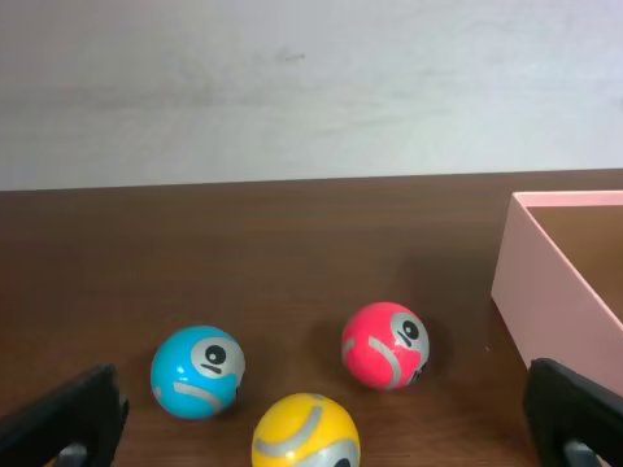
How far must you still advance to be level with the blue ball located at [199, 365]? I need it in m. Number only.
0.120

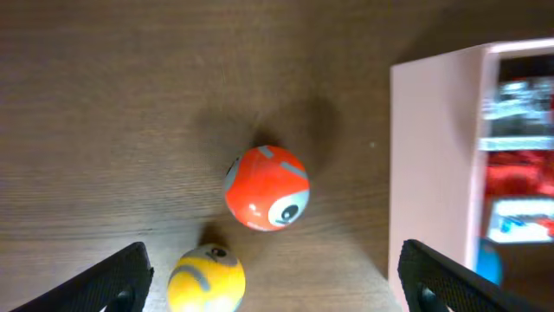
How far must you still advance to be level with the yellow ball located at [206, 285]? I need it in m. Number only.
0.066

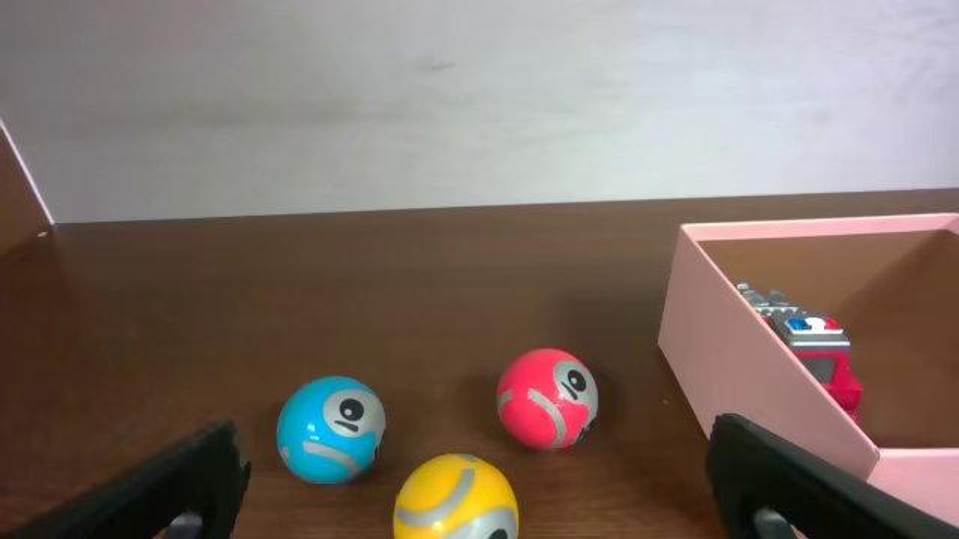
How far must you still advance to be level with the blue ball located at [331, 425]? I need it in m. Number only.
0.119

